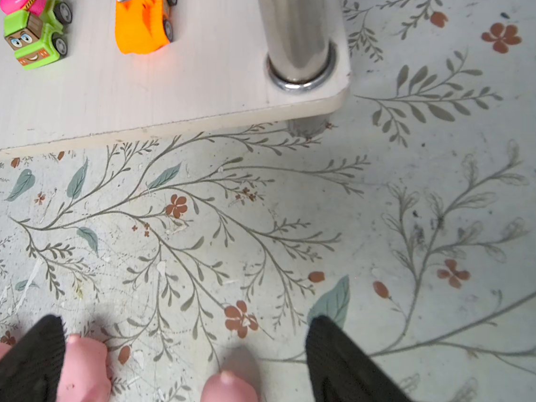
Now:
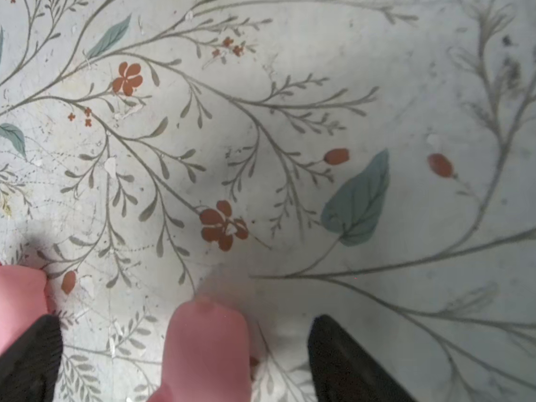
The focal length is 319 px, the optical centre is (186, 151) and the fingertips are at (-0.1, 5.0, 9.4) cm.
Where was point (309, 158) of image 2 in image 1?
[299, 276]
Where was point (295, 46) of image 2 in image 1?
[289, 199]
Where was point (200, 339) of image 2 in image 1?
out of view
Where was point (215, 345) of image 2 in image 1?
out of view
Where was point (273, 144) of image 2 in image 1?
[275, 264]
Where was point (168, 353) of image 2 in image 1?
out of view
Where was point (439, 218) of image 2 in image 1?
[382, 325]
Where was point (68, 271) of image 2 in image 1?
[124, 345]
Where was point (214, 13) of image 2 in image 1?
[237, 170]
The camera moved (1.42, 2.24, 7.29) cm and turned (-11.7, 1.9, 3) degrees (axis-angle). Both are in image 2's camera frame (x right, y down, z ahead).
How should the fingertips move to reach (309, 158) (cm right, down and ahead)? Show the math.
Same point in image 1: (299, 276)
Lens distortion: small, but non-square pixels can throw off triangulation
Estimated depth ~ 11.8 cm
Right of the camera = (x - centre x) * depth / focal length = (309 - 186) * 11.8 / 319 = 4.5 cm
Down from the camera = (y - centre y) * depth / focal length = (158 - 151) * 11.8 / 319 = 0.3 cm
From the fingertips = (right, down, depth) - fingertips = (4.5, 0.3, 11.8) - (-0.1, 5.0, 9.4) = (4.6, -4.7, 2.4) cm
Would closing now pinch that exact spot? no
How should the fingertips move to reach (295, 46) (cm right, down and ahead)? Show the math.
Same point in image 1: (289, 199)
Lens distortion: small, but non-square pixels can throw off triangulation
Estimated depth ~ 12.3 cm
Right of the camera ~ 4.3 cm
Down from the camera ~ -3.8 cm
From the fingertips = (right, down, depth) - fingertips = (4.3, -3.8, 12.3) - (-0.1, 5.0, 9.4) = (4.4, -8.8, 2.9) cm
Would closing now pinch that exact spot? no
